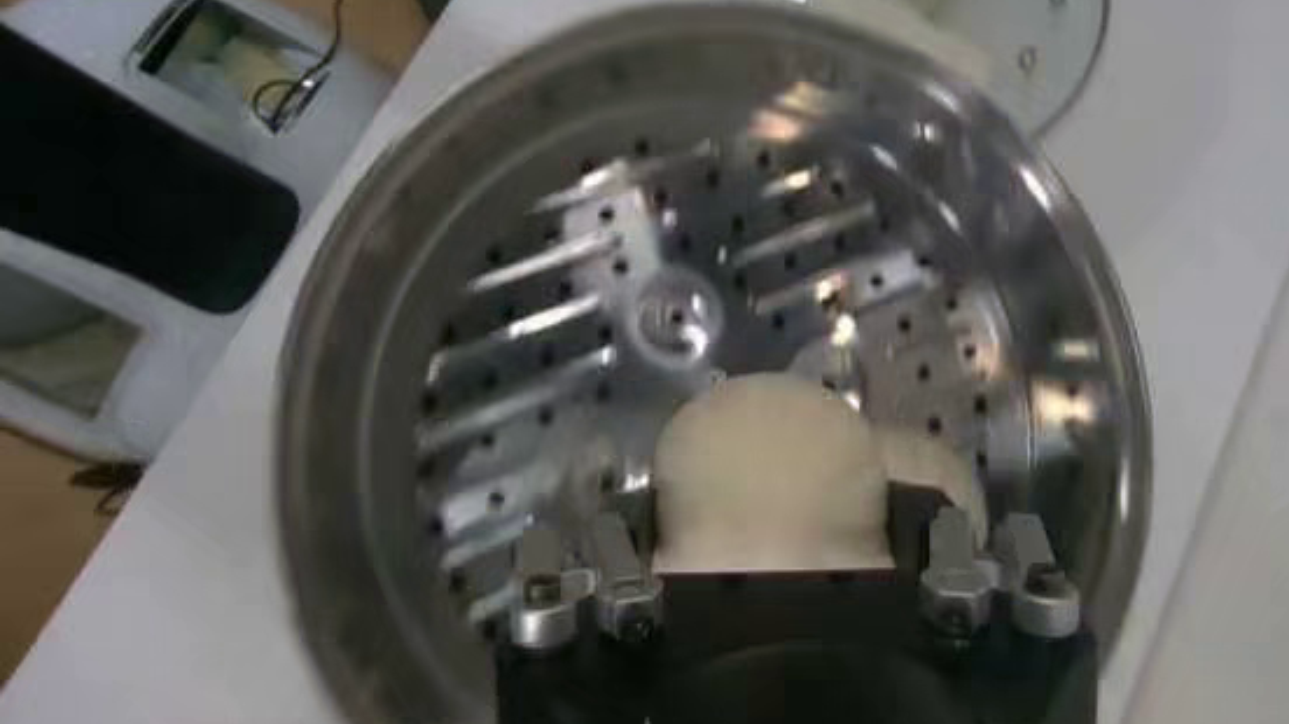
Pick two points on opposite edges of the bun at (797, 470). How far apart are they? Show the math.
Physical span ≈ 6.8 cm
Edge pixels: (655, 474), (884, 469)
Span in the image = √((884 - 655)² + (474 - 469)²) = 229 px
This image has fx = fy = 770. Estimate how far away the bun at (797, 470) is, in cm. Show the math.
Depth = focal length · physical span / span in the image = 770 · 6.8 / 229 = 22.9 cm
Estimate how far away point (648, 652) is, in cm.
14.5
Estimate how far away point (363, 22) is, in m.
1.183
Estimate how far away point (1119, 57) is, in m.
0.561
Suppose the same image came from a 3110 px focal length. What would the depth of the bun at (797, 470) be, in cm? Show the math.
Depth = focal length · physical span / span in the image = 3110 · 6.8 / 229 = 92.3 cm
